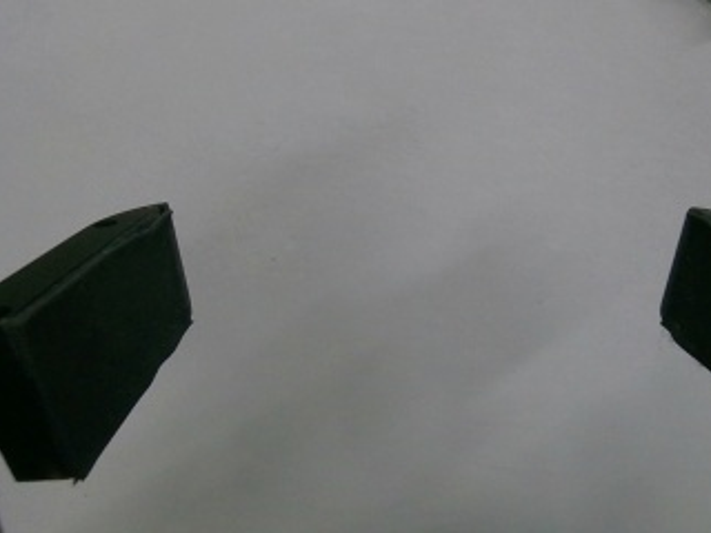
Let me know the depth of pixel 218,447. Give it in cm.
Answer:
~14.1 centimetres
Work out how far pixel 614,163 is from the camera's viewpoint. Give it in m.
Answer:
~0.187 metres
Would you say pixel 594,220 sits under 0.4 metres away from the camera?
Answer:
Yes
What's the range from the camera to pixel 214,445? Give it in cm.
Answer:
~14.1 centimetres
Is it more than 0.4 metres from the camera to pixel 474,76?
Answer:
No
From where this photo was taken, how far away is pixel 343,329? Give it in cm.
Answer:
~15.6 centimetres
